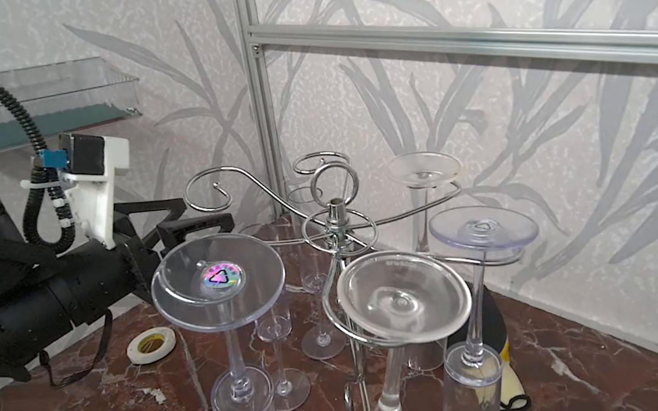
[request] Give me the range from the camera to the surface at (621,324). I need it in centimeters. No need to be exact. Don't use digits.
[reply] Sixty-three centimetres.
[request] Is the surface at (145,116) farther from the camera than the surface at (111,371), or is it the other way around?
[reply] The surface at (145,116).
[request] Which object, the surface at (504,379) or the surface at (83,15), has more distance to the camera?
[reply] The surface at (83,15).
